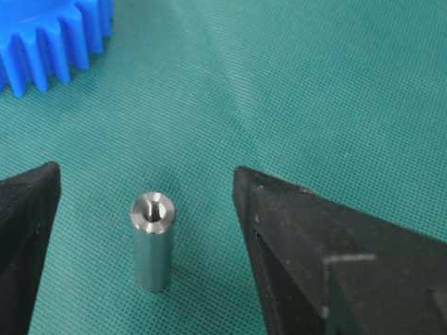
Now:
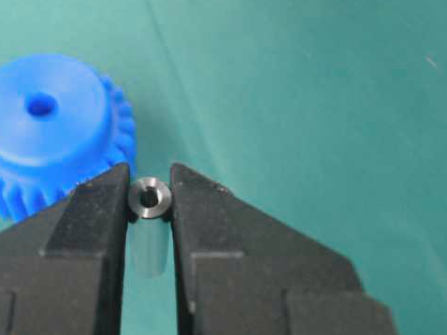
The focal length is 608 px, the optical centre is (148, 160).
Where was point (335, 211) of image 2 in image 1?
[351, 77]
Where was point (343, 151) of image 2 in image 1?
[362, 13]
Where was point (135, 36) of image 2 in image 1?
out of view
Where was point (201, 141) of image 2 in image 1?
[192, 2]
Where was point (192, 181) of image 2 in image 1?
on the gripper
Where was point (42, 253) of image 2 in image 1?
on the gripper
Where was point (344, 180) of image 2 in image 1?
[363, 44]
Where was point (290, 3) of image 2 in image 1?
out of view
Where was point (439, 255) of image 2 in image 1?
out of view
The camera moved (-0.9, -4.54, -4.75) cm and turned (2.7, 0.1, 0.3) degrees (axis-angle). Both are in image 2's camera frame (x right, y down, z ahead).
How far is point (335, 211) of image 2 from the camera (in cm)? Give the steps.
Same point in image 1: (351, 77)
Lens distortion: small
Without the rotation = (351, 77) rotated by (-2.7, -0.1, -0.3) degrees = (348, 105)
Disparity in y = 105 - 211 = -106 px
Pixels from centre = 105 - 160 = -55 px
Depth = (focal length · move down - pixels from centre · move ahead) / disparity = (608 · (-4.54) - (-55) · (-4.75)) / (-106) = (-2760.32 - 261.25) / (-106) = -3021.57 / (-106) = 28.5 cm
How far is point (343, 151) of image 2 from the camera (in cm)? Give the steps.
Same point in image 1: (362, 13)
Lens distortion: small
Without the rotation = (362, 13) rotated by (-2.7, -0.1, -0.3) degrees = (358, 42)
Disparity in y = 42 - 151 = -109 px
Pixels from centre = 42 - 160 = -118 px
Depth = (focal length · move down - pixels from centre · move ahead) / disparity = (608 · (-4.54) - (-118) · (-4.75)) / (-109) = (-2760.32 - 560.5) / (-109) = -3320.82 / (-109) = 30.5 cm
